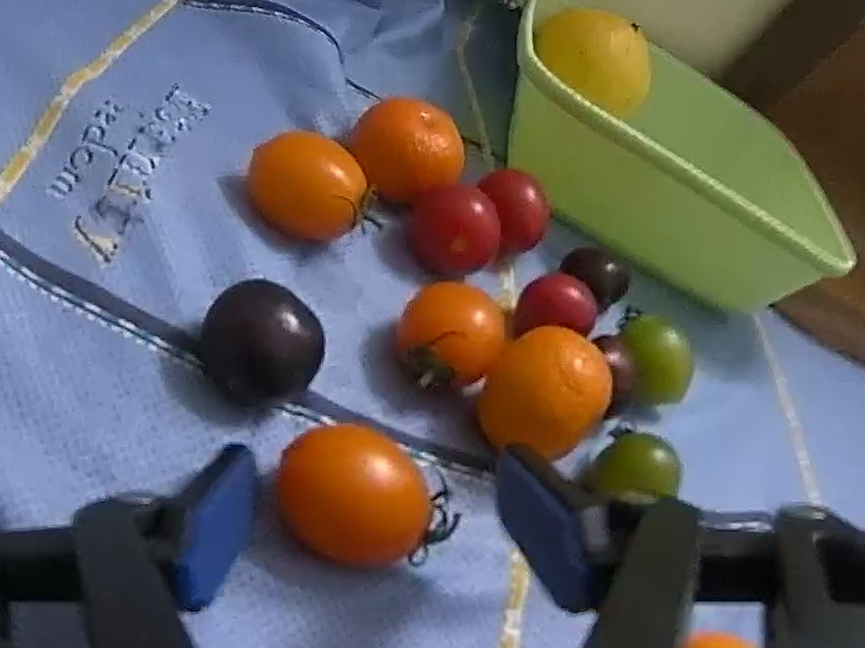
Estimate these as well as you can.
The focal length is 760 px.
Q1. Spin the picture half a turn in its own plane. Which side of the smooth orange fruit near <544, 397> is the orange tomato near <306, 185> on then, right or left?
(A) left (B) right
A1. (B)

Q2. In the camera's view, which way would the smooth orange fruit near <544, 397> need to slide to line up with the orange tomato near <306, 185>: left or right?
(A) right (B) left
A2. (B)

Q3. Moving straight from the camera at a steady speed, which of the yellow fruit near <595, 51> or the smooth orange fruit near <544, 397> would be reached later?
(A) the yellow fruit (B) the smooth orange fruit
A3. (A)

